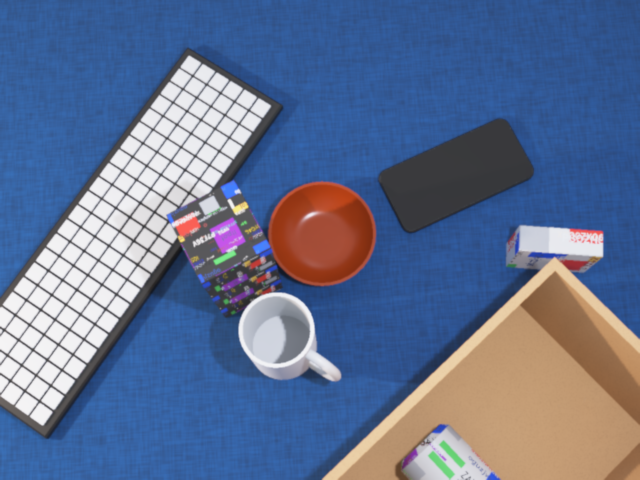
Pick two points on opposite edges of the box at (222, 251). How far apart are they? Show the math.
Actual size ≈ 6.8 cm
Edge pixels: (193, 267), (262, 231)
Apparent size = √((262 − 193)² + (267 − 231)²) = 78 px
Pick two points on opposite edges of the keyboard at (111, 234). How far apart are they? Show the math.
Actual size ≈ 12.9 cm
Edge pixels: (70, 205), (165, 272)
Apparent size = √((165 − 70)² + (272 − 205)²) = 116 px
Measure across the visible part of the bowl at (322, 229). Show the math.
Actual size ≈ 11.1 cm
Edge pixels: (322, 182), (322, 285)
Apparent size = 285 − 182 = 103 px
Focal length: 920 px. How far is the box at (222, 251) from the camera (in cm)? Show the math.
Distance = focal length × actual size / apparent size = 920 × 6.8 / 78 = 80.2 cm
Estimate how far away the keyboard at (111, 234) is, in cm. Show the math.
Distance = focal length × actual size / apparent size = 920 × 12.9 / 116 = 102.3 cm
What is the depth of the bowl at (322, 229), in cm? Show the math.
Distance = focal length × actual size / apparent size = 920 × 11.1 / 103 = 99.1 cm
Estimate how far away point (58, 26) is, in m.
1.068
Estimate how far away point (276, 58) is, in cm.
105.3
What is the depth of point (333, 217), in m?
1.002
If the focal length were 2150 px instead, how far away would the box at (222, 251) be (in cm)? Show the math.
Distance = focal length × actual size / apparent size = 2150 × 6.8 / 78 = 187.4 cm
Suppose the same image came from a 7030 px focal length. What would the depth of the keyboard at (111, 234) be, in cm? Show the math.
Distance = focal length × actual size / apparent size = 7030 × 12.9 / 116 = 781.8 cm
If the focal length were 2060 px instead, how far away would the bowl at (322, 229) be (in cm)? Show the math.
Distance = focal length × actual size / apparent size = 2060 × 11.1 / 103 = 222.0 cm
